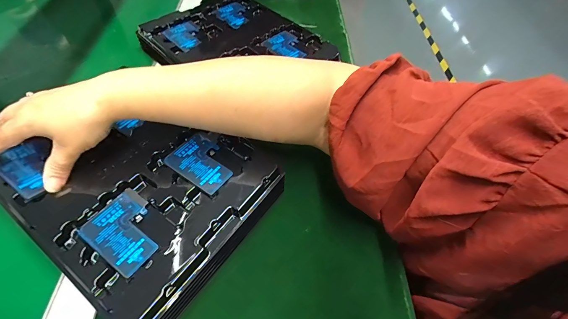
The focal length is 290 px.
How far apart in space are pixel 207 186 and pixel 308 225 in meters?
0.119

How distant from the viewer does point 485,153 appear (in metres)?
0.183

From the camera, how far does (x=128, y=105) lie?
26.8 centimetres

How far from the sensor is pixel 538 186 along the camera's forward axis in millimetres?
169

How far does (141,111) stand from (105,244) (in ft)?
0.415

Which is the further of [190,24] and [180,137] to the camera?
[190,24]

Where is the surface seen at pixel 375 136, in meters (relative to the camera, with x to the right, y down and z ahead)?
(0.075, -0.019, 0.241)

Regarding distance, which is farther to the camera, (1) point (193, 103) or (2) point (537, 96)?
(1) point (193, 103)

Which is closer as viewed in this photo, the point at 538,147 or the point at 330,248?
the point at 538,147

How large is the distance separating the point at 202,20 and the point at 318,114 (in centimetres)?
36.7

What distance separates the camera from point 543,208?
0.561 feet

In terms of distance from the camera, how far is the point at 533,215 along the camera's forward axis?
17.6cm

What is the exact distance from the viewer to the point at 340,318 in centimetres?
26.6

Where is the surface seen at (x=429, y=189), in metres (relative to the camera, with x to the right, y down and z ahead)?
(0.099, 0.020, 0.200)

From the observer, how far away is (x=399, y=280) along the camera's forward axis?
11.46 inches

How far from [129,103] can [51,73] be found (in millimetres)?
338

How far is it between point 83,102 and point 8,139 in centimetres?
8.6

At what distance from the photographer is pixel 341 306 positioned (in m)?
0.274

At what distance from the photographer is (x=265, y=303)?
0.275 meters

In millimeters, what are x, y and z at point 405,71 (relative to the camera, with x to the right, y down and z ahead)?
(105, -77, 253)

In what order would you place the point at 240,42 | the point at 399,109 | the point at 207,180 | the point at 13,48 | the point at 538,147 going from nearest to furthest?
the point at 538,147, the point at 399,109, the point at 207,180, the point at 240,42, the point at 13,48

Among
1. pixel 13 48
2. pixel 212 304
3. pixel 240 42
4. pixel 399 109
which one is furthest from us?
pixel 13 48

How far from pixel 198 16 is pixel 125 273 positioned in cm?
45.5
